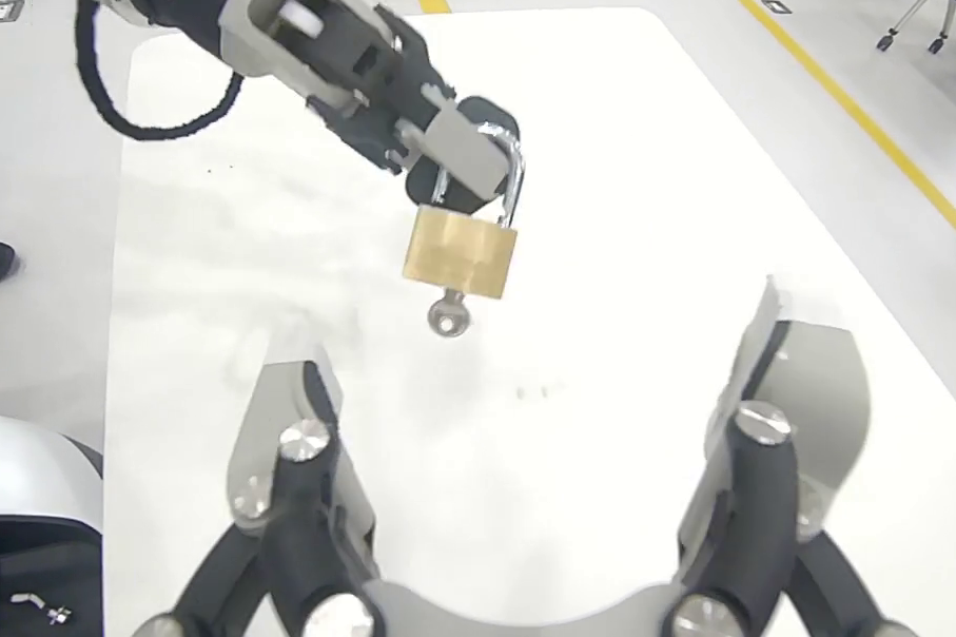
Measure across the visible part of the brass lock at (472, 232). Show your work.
Physical size: about 4.3 cm
Opposite edges: (416, 218), (514, 243)
Size in the image = sqrt((514 - 416)^2 + (243 - 218)^2) = 101 px
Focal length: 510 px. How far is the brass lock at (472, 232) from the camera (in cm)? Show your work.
Depth = focal length * physical size / size in the image = 510 * 4.3 / 101 = 21.7 cm
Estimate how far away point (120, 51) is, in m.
1.54
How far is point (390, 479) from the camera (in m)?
0.30
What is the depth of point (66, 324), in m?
1.06
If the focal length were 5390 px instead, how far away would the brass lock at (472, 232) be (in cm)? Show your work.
Depth = focal length * physical size / size in the image = 5390 * 4.3 / 101 = 229.5 cm
